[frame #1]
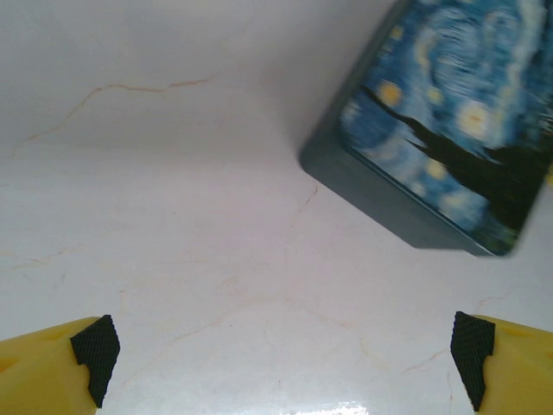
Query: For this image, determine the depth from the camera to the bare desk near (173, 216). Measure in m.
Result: 0.22 m, roughly.
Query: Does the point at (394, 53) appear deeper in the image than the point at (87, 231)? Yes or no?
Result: No.
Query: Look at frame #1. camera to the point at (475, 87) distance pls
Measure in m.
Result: About 0.19 m from the camera.
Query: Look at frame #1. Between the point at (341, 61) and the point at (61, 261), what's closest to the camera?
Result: The point at (61, 261), it seems.
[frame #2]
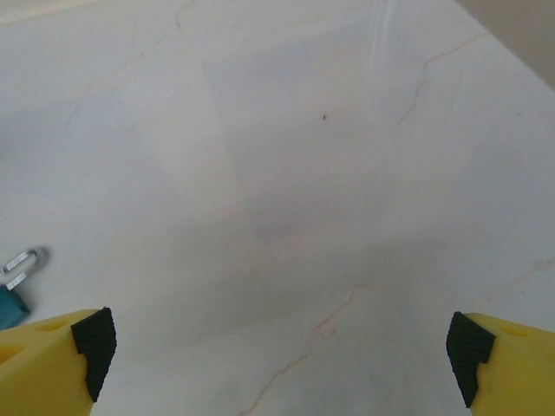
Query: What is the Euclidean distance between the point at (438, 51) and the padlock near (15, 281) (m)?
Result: They're about 0.33 m apart.
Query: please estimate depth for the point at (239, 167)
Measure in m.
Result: Maybe 0.23 m.
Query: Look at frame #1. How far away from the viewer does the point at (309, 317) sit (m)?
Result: About 0.24 m.
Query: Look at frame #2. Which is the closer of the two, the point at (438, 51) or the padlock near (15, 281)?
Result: The padlock near (15, 281) sits closer.
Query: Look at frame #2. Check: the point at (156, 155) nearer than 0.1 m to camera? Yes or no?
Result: No.
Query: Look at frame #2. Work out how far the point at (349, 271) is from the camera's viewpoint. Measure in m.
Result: 0.18 m from the camera.
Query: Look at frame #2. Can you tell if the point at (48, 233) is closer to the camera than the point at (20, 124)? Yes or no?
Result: Yes.
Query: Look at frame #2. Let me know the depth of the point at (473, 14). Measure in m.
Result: I'd estimate 0.29 m.
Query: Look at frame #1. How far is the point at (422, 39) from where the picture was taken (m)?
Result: 0.19 m, roughly.
